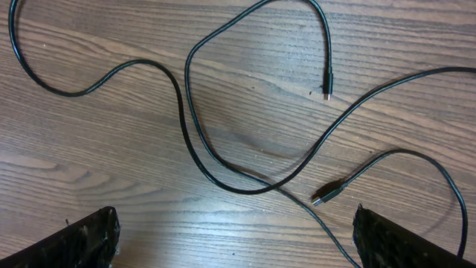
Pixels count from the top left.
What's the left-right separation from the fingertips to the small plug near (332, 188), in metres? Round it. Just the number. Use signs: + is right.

+0.11

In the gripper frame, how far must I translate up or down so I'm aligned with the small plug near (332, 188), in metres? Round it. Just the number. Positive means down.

+0.12

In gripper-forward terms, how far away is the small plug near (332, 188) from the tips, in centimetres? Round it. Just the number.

16

